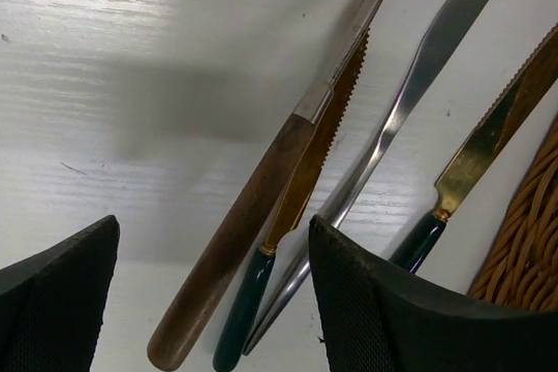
Getting the wooden handle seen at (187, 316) to the silver knife seen at (462, 8) means moving it which way on screen, right or left?

Right.

Does the distance from the fingertips to the gold serrated knife seen at (535, 76), in a straight line, come to more than 200 millimeters?

No.

Relative to where the wooden handle is in the frame, is the silver knife seen at (462, 8) up or down?

Up.

